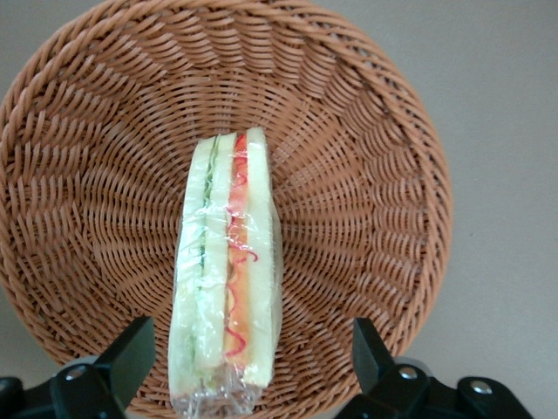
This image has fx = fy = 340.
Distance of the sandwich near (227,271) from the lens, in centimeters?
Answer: About 17.1 cm.
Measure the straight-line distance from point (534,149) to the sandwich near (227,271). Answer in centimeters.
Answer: About 25.0 cm.
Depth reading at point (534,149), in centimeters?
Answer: About 25.7 cm.
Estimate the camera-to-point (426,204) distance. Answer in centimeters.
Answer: About 20.7 cm.
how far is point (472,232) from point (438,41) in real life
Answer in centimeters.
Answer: About 14.8 cm.
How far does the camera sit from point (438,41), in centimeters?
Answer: About 23.9 cm.
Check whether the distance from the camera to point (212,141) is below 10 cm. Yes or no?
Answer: No.
